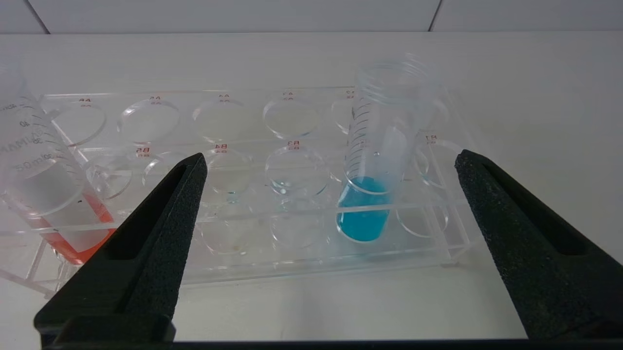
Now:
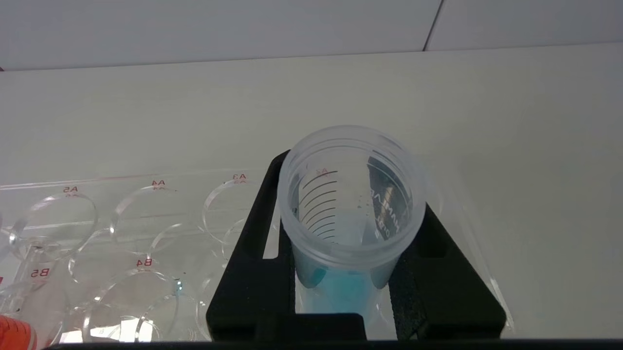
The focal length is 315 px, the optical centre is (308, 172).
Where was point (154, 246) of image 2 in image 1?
hidden
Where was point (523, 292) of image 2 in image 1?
hidden
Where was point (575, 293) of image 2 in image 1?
hidden
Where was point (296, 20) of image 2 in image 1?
out of view
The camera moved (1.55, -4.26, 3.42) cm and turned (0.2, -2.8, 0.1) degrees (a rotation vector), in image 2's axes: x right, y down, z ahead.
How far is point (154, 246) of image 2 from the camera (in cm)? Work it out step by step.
Same point in image 1: hidden, so can't triangulate
Depth by eye ≈ 19.9 cm
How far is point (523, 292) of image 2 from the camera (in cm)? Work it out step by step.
Same point in image 1: hidden, so can't triangulate
Depth by eye ≈ 19.0 cm
